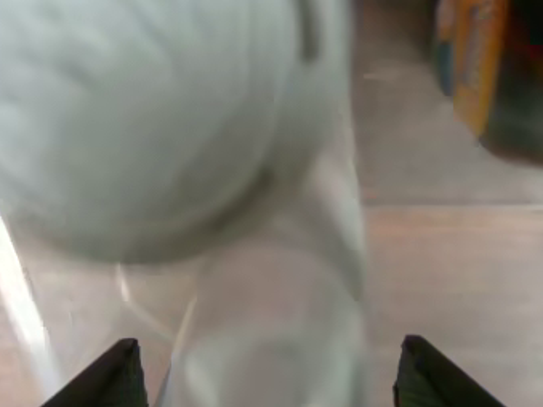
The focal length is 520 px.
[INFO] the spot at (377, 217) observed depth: 0.198 metres.
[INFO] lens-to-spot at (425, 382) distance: 0.079 metres.
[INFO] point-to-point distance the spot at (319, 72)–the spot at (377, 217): 0.060 metres.
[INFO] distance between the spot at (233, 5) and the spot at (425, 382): 0.132 metres.
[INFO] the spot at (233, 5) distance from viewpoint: 0.167 metres.
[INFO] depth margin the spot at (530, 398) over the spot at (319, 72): 0.061 metres.
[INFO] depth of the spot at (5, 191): 0.214 metres.
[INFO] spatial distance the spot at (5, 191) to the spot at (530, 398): 0.245 metres.
